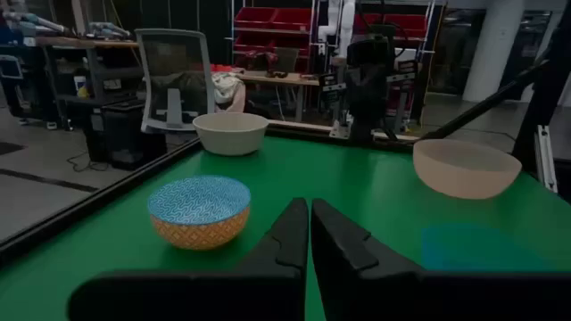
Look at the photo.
**Question:** Before I do anything, I need to know how wide the speckled bowl near column 199, row 206 is. Use millimeters.
**Answer:** The estimated width of the speckled bowl near column 199, row 206 is 112 mm.

**Question:** What's the depth to the larger tan bowl near column 468, row 170? Use millimeters.
**Answer:** The camera sees the larger tan bowl near column 468, row 170 at a depth of 480 mm.

